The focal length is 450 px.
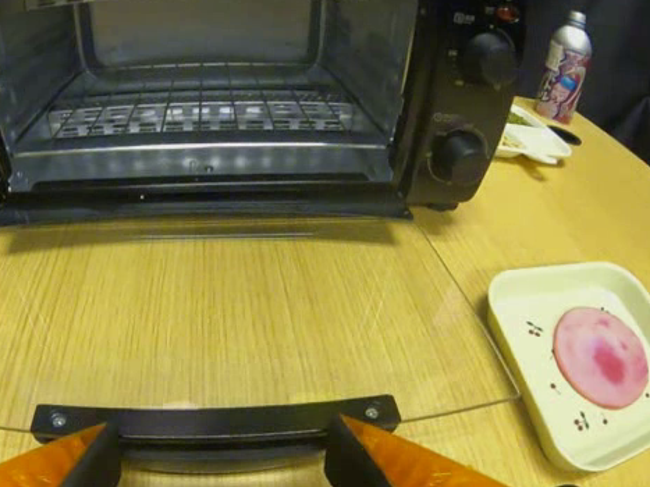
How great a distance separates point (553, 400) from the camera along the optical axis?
0.20m

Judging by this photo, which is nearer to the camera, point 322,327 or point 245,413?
point 245,413

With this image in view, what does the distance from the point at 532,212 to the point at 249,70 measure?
11.86 inches

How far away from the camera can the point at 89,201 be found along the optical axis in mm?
239

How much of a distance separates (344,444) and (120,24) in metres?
0.42

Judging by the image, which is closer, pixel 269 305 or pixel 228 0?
pixel 269 305

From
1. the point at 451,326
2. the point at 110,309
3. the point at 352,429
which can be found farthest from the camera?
the point at 451,326

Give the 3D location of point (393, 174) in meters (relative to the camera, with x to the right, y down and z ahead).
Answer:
(0.045, -0.049, 0.279)

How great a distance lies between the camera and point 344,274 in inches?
10.32

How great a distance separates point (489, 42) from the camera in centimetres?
21.2

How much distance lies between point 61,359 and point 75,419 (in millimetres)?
59

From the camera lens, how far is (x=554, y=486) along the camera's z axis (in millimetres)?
165

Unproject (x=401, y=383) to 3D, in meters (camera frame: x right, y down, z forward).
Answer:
(0.040, 0.076, 0.206)

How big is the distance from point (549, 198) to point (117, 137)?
0.38m

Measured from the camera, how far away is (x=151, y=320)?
0.689 ft

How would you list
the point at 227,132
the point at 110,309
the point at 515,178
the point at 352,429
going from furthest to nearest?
the point at 515,178
the point at 227,132
the point at 110,309
the point at 352,429

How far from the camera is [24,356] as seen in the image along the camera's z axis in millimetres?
174

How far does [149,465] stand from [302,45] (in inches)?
16.91

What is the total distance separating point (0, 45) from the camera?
0.18m

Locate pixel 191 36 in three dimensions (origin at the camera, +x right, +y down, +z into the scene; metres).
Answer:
(-0.119, -0.229, 0.374)

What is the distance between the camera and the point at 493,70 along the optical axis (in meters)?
0.22

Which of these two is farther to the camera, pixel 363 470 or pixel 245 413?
pixel 245 413

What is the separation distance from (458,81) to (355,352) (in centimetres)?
17.8
